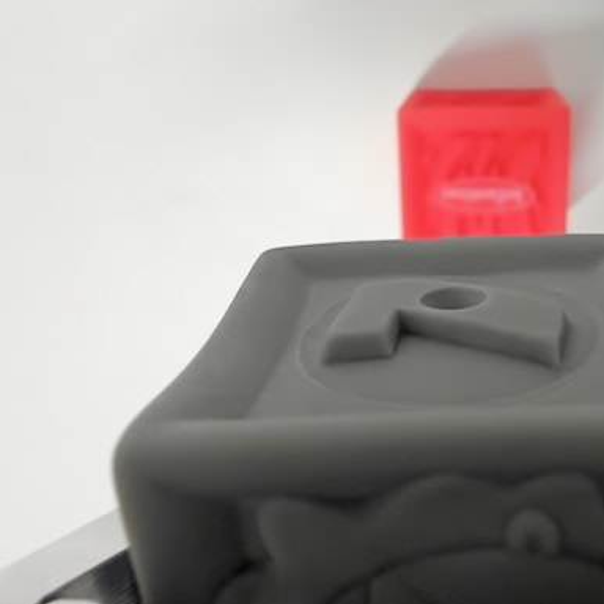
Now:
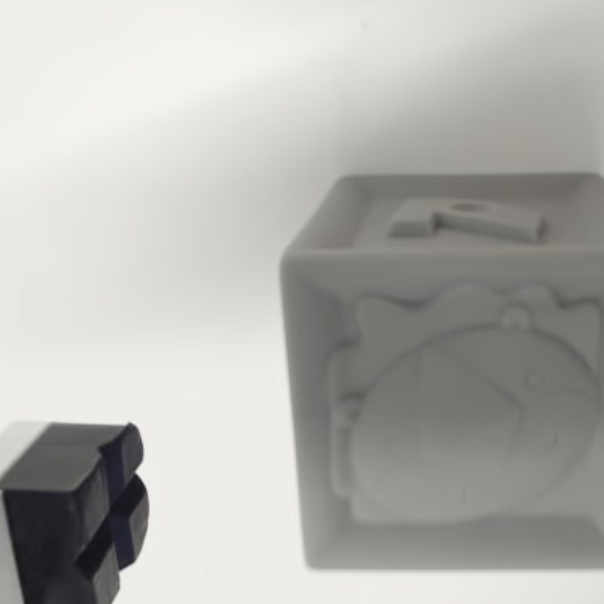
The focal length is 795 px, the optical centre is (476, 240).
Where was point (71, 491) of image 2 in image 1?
out of view
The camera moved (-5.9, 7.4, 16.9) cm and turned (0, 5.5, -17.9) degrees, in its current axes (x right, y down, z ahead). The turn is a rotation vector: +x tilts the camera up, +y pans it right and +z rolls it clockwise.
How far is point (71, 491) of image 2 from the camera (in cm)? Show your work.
In image 1: out of view, so can't triangulate
Estimated depth ≈ 8.9 cm
